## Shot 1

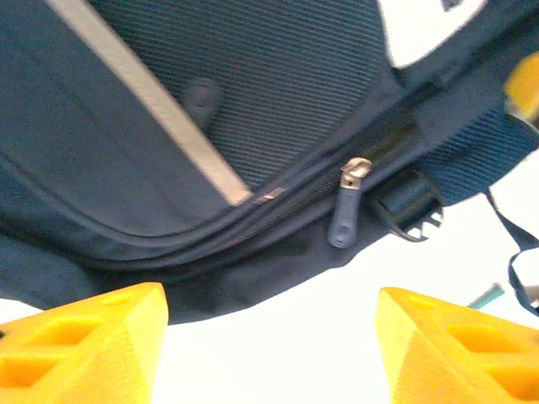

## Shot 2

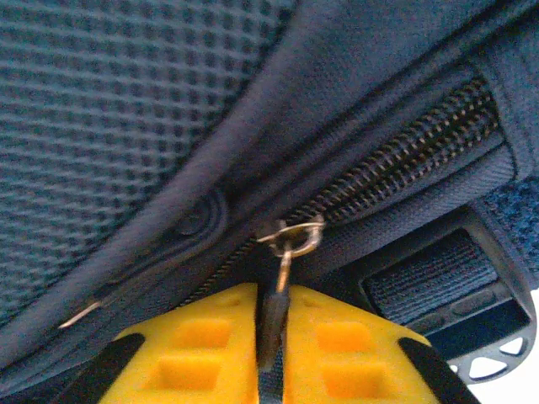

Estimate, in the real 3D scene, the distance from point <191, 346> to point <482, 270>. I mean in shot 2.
My estimate is 72 mm.
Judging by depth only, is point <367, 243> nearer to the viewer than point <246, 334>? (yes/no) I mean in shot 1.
Yes
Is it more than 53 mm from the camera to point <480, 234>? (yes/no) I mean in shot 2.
Yes
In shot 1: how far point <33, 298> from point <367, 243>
They're about 158 mm apart.
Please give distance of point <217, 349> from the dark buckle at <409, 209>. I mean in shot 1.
~153 mm
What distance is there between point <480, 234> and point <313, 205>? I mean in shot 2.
Roughly 45 mm in a straight line.
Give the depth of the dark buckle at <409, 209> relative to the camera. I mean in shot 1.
Maybe 168 mm.
